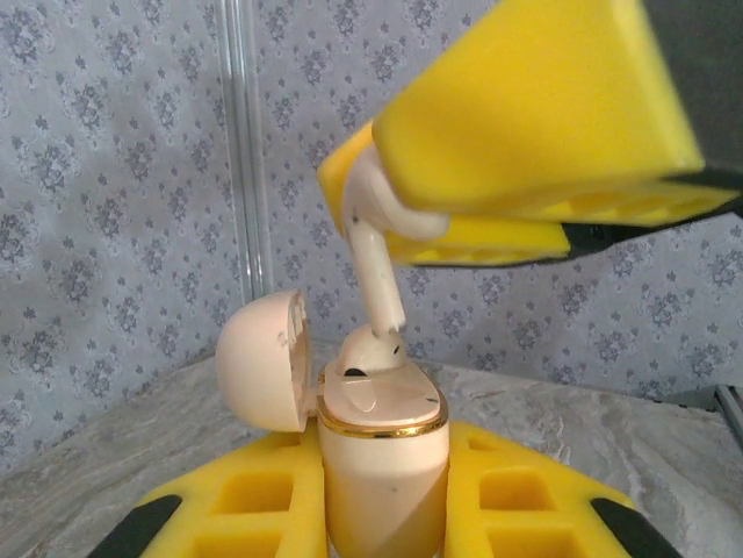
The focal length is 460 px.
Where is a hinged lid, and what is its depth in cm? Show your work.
Position in the image: (264, 349)
Opposite edges: (256, 300), (272, 429)
Size in the image = √((272 - 256)² + (429 - 300)²) = 130 px
True size ≈ 2.0 cm
Distance from the camera = focal length × true size / size in the image = 460 × 2.0 / 130 = 7.1 cm
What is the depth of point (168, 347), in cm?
67.3
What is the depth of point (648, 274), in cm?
59.8
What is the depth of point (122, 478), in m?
0.445
